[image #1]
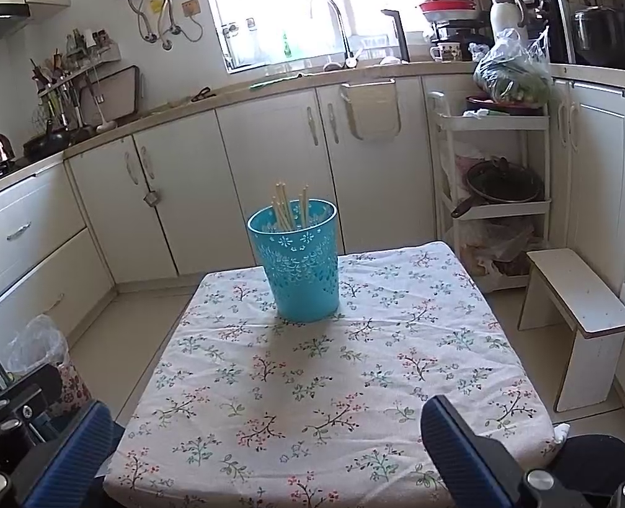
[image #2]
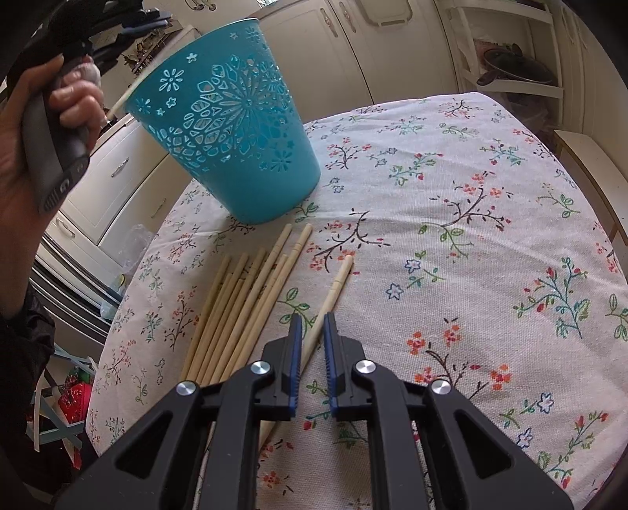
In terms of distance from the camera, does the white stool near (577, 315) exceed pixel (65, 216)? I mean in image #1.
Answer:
Nope
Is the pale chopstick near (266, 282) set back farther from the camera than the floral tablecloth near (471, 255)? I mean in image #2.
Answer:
Yep
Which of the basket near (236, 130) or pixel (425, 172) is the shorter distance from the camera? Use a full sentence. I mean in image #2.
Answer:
Of the basket near (236, 130) and pixel (425, 172), the shallower in depth is the basket near (236, 130).
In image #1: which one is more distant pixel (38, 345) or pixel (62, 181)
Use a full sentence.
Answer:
Ranking pixel (38, 345) and pixel (62, 181) by depth, the farther comes out as pixel (62, 181).
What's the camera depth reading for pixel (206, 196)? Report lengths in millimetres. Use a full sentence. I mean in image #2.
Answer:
The distance from the camera to pixel (206, 196) is 303 mm.
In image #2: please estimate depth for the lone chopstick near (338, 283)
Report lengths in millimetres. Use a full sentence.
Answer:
The estimated depth of the lone chopstick near (338, 283) from the camera is 138 mm.
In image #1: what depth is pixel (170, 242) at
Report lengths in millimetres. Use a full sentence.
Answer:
Pixel (170, 242) sits 1539 mm from the camera.
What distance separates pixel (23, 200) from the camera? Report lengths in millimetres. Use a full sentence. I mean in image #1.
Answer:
The depth of pixel (23, 200) is 1140 mm.
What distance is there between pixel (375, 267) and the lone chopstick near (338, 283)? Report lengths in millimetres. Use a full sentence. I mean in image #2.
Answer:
The actual distance between pixel (375, 267) and the lone chopstick near (338, 283) is close to 24 mm.
